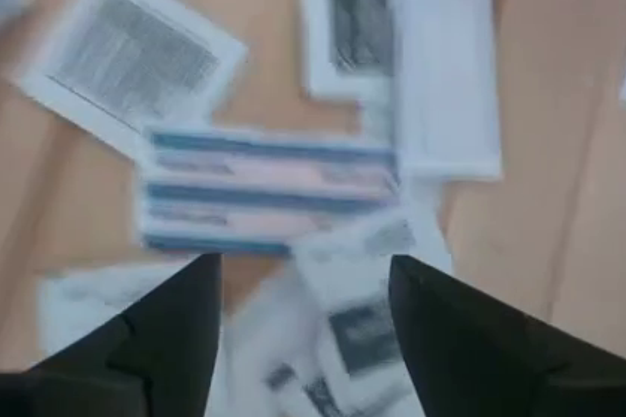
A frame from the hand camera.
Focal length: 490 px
If the image were flipped top to bottom before planning, on which side, left or right, would the blue-printed strip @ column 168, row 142 appear?
left
For a grab at the centre of this view, which way should the robot correct to get the blue-printed strip, left or right?
left
